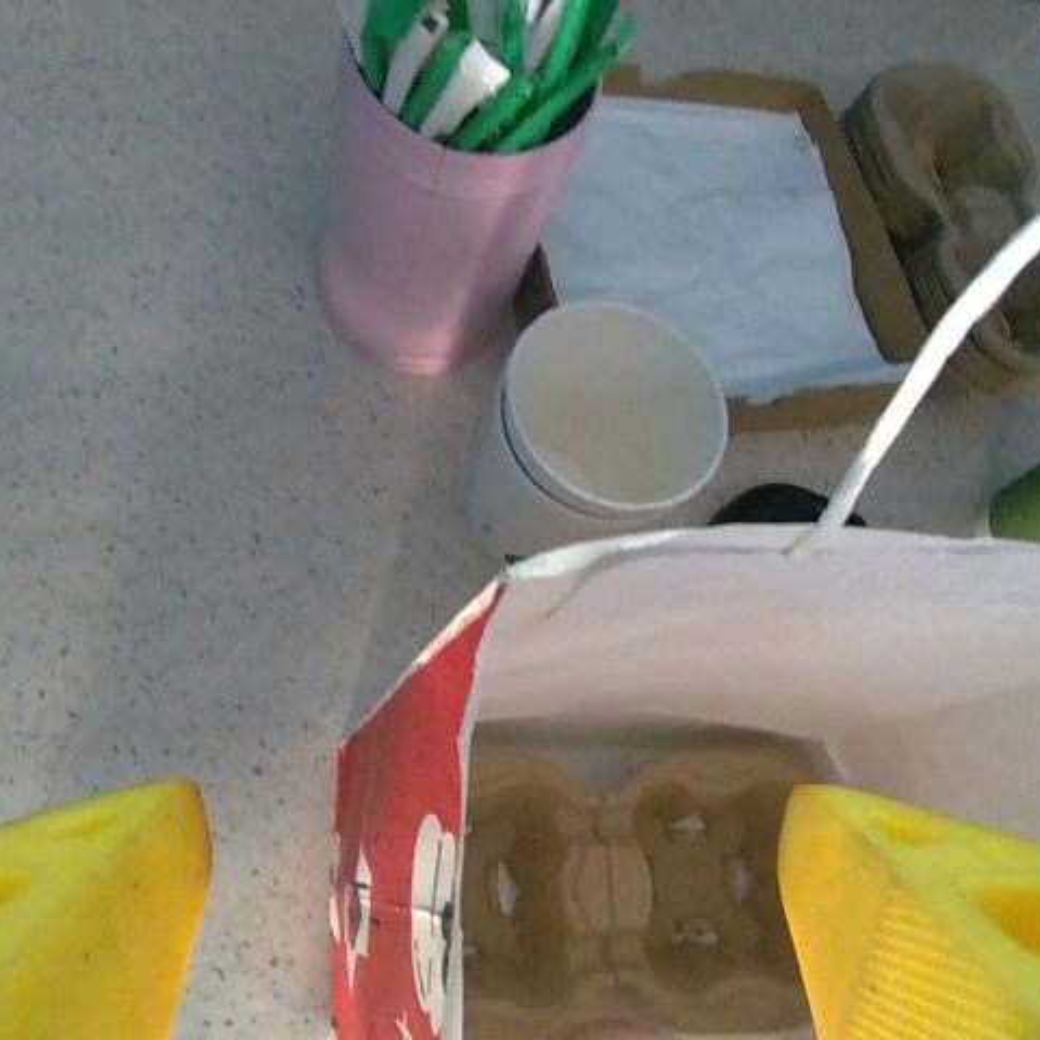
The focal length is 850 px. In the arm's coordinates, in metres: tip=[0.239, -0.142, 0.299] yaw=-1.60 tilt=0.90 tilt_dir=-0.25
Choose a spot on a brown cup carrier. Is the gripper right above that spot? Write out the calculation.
Brown cup carrier: pixel (633, 869)
Going straight down, the gripper lands at: (314, 856)
Error right in the picture ≈ 0.127 m
Error up in the picture ≈ -0.004 m
Picture right, in the arm's axes = (cos(yaw), sin(yaw)) = (cos(-1.60), sin(-1.60)) = (-0.029, -1.000)
Picture up, in the arm's axes = (-sin(yaw), cos(yaw)) = (1.000, -0.029)
Move = error right × picture right + error up × picture up = 0.127 × (-0.029, -1.000) + (-0.004) × (1.000, -0.029) = (-0.008, -0.127) m
New position = tip + move = (0.239, -0.142) + (-0.008, -0.127) = (0.231, -0.269) m
Distance to move = √((-0.008)² + (-0.127)²) = 0.127 m
Lined up (within 0.02 m)? 0.127 ≥ 0.02, so no
